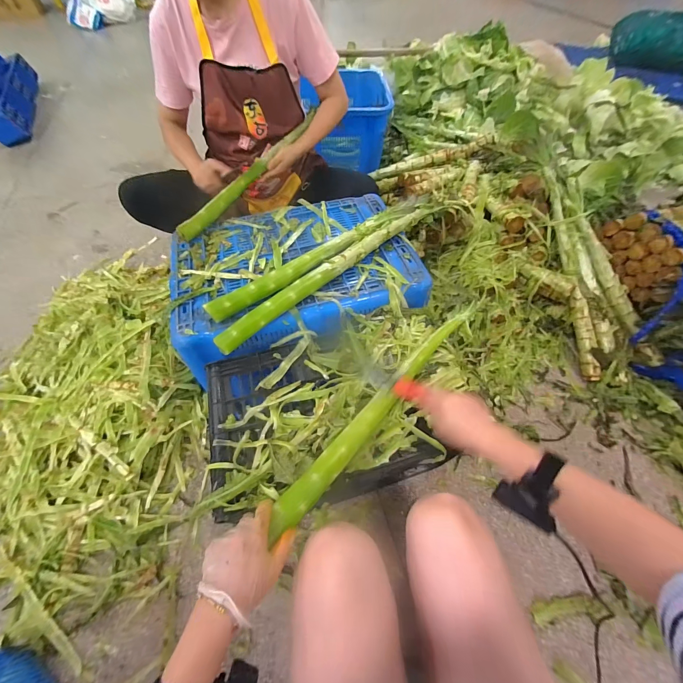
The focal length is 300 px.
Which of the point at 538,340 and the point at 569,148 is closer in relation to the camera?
the point at 538,340

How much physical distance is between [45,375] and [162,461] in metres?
0.471

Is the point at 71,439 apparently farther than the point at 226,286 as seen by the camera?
Yes

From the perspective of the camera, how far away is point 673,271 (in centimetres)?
80.2

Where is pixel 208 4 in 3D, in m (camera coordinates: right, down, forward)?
(-0.300, -0.762, 0.669)

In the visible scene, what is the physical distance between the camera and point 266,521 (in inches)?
15.67

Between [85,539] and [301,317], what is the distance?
0.699 meters

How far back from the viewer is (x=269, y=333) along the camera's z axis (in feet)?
2.071

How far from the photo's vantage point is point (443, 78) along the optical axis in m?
1.485

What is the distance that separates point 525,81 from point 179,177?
5.420ft

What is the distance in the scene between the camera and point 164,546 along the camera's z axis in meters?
0.695

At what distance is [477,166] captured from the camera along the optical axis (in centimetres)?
111.3

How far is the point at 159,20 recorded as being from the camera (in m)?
0.703

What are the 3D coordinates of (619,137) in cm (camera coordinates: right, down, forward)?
(135.4, -99.2, 144.2)

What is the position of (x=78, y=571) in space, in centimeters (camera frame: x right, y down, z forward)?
(-58.8, 51.3, 66.2)

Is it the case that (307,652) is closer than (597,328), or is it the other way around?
(307,652)

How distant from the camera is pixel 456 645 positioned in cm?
34.2

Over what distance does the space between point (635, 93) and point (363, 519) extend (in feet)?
8.580

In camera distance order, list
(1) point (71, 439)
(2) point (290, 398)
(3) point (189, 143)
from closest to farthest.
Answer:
1. (2) point (290, 398)
2. (1) point (71, 439)
3. (3) point (189, 143)

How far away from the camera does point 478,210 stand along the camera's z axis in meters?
1.008

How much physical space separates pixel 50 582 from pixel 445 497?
859 mm

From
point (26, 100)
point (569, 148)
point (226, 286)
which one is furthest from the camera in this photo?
point (26, 100)

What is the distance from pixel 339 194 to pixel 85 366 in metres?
0.908
